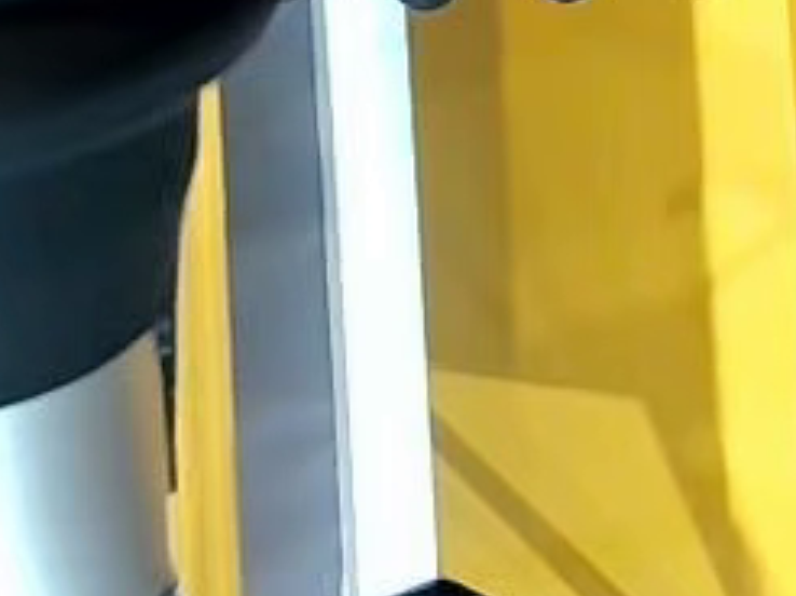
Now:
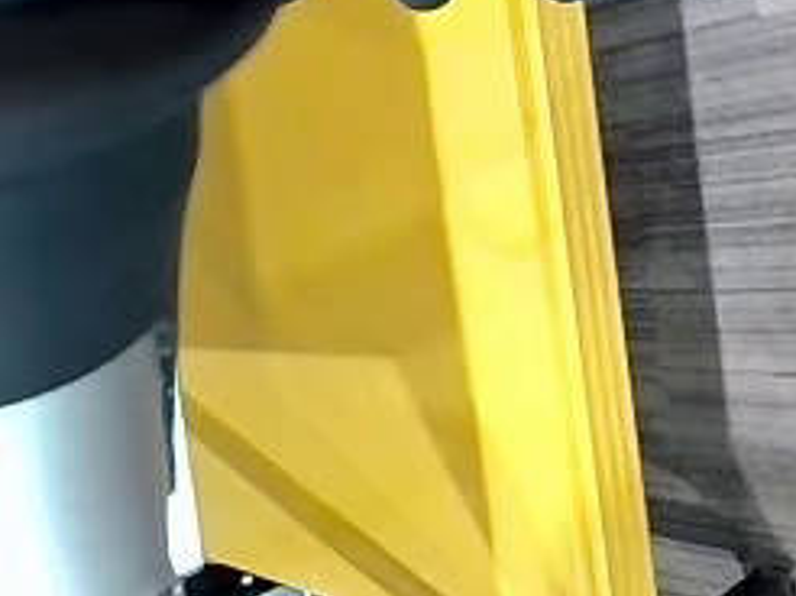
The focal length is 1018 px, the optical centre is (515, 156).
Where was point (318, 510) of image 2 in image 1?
[556, 539]
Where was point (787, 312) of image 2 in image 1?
out of view
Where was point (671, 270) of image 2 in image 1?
out of view
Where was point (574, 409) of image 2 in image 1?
out of view
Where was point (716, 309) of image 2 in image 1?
out of view
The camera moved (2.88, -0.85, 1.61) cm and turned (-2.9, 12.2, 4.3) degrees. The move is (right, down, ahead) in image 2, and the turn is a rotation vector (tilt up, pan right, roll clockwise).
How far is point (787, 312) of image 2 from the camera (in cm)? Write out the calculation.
Match in image 1: out of view, so can't triangulate
Depth by eye ≈ 65.2 cm
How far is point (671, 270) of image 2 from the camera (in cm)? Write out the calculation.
Match in image 1: out of view, so can't triangulate
Depth by eye ≈ 70.8 cm
